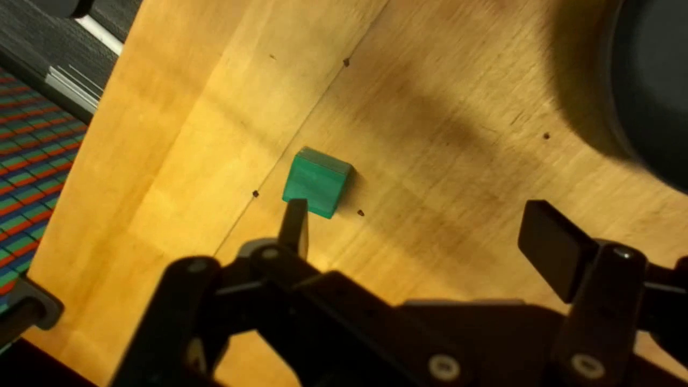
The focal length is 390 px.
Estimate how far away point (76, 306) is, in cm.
41.3
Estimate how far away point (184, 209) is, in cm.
34.1
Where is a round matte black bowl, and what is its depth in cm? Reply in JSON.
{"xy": [656, 80], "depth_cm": 24.1}
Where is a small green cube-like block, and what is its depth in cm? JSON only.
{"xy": [316, 183], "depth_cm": 27.7}
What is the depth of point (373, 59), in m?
0.271
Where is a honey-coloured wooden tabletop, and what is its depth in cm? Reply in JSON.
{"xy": [209, 167], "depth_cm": 32.2}
